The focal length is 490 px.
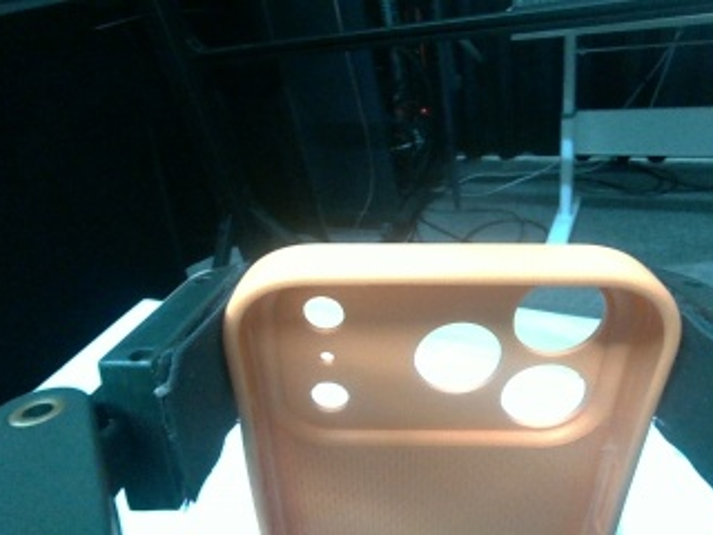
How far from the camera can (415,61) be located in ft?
6.352

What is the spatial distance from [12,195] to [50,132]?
165 mm

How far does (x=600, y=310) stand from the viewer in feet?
4.379

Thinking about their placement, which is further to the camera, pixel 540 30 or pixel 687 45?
pixel 687 45

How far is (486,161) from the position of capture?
86.77 inches

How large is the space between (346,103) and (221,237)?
590 mm

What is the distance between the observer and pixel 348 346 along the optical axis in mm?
87

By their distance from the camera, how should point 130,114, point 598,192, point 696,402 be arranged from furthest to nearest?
point 598,192
point 130,114
point 696,402

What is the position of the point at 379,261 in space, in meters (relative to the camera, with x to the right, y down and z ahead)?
(0.004, -0.001, 0.077)

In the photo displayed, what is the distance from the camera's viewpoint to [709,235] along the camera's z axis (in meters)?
1.471

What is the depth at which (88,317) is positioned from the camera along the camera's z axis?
1.311m

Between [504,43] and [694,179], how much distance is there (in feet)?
2.922

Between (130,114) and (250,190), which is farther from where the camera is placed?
(250,190)

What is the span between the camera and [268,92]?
1379 millimetres

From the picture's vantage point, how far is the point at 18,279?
1126 millimetres

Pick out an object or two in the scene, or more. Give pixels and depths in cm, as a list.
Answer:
- case (453, 469): 9.4 cm

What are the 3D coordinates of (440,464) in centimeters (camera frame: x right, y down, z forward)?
(1.7, 3.9, 9.4)
